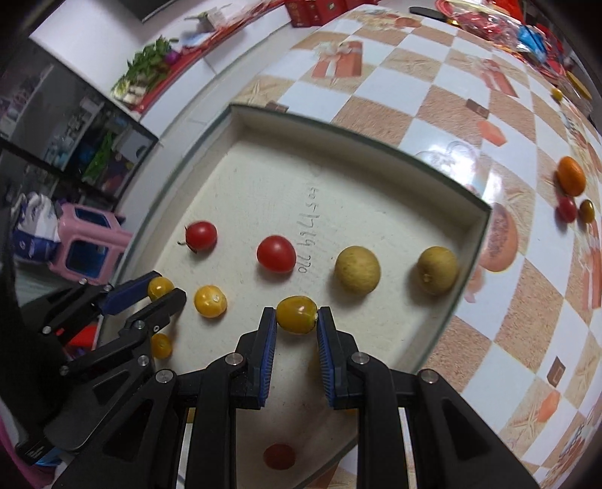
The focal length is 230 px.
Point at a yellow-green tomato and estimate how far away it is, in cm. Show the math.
Pixel: (297, 314)
Edges: (294, 334), (298, 295)
Apparent size = √((298 − 294)² + (334 − 295)²) = 39 px
Physical size ≈ 2.0 cm
Depth = focal length × physical size ÷ apparent size = 230 × 2.0 ÷ 39 = 11.8 cm
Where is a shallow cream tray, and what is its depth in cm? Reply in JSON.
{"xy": [338, 135], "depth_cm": 13.2}
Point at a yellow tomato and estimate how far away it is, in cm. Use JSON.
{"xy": [210, 300], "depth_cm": 14.1}
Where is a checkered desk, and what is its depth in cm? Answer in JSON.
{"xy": [444, 109], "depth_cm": 14.6}
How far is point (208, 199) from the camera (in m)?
0.183
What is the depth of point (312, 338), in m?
0.136
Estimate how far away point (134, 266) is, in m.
0.168
